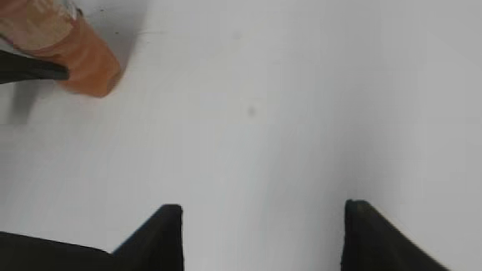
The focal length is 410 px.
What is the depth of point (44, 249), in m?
0.401
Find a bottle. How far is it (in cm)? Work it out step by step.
Position in the image: (42, 22)
Edges: (24, 52), (78, 10)
Size in pixels = √((78 - 24)² + (52 - 10)²) = 68 px
Actual size ≈ 5.4 cm
Depth = focal length × actual size / size in pixels = 410 × 5.4 / 68 = 32.6 cm
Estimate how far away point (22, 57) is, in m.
0.341
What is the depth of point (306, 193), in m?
0.411
